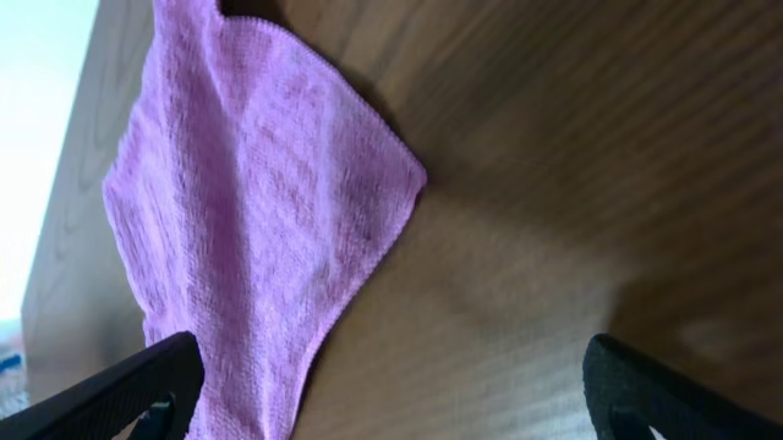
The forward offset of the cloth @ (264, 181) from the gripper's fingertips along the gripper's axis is 10.9 centimetres.
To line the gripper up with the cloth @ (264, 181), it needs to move 6.0 centimetres left.
